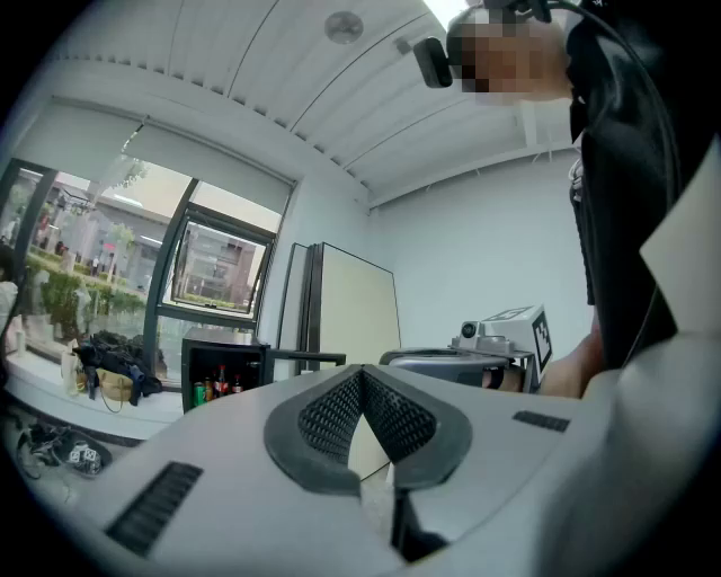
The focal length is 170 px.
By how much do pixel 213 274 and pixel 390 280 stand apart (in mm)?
1681

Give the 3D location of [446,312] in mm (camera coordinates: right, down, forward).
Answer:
(719, 222, 1317)

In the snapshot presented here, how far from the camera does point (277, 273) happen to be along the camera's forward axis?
1.28 m

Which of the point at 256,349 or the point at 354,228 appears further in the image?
the point at 354,228

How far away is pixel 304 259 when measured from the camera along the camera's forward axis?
1378 millimetres

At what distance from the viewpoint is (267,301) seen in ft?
4.30

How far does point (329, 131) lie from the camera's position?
126.4 cm

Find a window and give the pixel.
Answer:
(220, 265)

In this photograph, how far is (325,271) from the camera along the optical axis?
1163mm

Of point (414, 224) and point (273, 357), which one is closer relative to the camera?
point (273, 357)

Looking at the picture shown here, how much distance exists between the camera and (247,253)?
1.44m

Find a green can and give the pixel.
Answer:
[198,392]

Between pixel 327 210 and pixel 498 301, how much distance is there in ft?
5.73

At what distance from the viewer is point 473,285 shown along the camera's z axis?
121.1cm

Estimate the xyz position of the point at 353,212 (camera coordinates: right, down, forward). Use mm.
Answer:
(-84, -878, 1922)

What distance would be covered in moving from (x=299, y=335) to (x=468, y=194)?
1930mm

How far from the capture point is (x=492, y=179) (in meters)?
1.19

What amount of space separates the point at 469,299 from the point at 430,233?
722 mm

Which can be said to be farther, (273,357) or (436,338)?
(436,338)
